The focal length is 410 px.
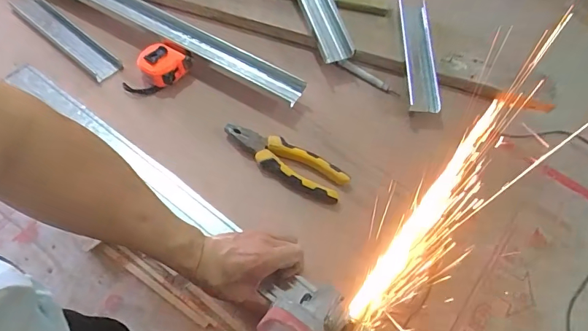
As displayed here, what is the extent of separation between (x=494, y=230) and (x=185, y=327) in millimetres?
1017

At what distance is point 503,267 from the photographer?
1.344 m

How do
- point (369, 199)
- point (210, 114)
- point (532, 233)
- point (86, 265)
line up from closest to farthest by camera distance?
point (369, 199)
point (210, 114)
point (86, 265)
point (532, 233)

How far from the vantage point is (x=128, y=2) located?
69.6cm

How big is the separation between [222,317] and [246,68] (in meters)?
0.796

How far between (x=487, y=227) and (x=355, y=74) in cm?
91.5

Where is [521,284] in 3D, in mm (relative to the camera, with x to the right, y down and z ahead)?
(731, 384, 1332)

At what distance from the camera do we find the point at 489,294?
4.247ft

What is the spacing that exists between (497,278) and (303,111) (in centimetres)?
101.8

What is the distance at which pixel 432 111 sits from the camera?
65.7 cm

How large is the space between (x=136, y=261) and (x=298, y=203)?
84.3 cm

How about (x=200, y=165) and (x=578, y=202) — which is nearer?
(x=200, y=165)

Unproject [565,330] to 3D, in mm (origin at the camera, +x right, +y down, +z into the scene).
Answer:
(829, 504, 1263)

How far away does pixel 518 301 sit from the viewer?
4.274 ft

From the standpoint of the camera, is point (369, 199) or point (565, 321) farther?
point (565, 321)

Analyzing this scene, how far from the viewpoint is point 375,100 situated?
690 mm

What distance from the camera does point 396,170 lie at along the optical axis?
617mm

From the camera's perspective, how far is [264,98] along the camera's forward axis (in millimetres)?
645

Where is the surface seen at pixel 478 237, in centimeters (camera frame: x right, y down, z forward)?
(60.1, 23.3, 134.5)

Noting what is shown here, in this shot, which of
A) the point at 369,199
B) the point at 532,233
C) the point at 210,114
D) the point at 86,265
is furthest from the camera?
the point at 532,233

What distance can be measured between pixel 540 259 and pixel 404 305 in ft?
1.780

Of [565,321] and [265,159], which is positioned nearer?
[265,159]

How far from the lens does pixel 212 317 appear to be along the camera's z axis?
118.5cm
